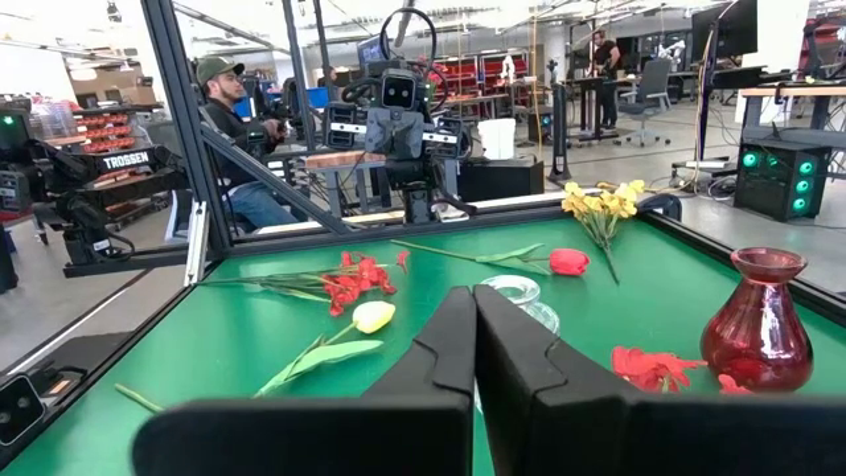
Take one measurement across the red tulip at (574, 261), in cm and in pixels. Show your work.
True size: about 4.7 cm
Opposite edges: (550, 261), (588, 261)
Apparent size = 588 - 550 = 38 px
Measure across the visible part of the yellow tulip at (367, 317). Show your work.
True size: about 4.2 cm
Opposite edges: (353, 317), (391, 317)
Apparent size = 391 - 353 = 38 px
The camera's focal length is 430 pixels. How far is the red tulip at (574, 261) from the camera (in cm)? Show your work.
Distance from the camera = focal length * true size / apparent size = 430 * 4.7 / 38 = 53.2 cm
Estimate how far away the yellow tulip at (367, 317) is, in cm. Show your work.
Distance from the camera = focal length * true size / apparent size = 430 * 4.2 / 38 = 47.5 cm
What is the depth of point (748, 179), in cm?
335.0
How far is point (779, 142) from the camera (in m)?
3.16
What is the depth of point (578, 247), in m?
0.63
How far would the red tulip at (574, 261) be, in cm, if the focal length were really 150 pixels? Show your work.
Distance from the camera = focal length * true size / apparent size = 150 * 4.7 / 38 = 18.6 cm
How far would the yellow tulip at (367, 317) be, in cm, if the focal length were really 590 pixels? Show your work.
Distance from the camera = focal length * true size / apparent size = 590 * 4.2 / 38 = 65.2 cm
